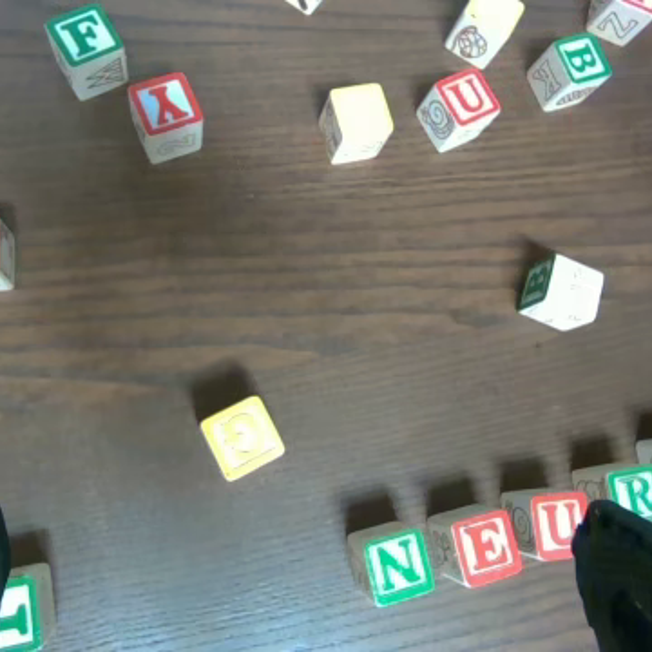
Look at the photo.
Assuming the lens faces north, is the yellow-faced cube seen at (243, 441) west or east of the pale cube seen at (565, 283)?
west
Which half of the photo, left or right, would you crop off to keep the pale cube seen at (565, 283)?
left
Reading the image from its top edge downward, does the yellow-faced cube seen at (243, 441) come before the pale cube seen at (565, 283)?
no
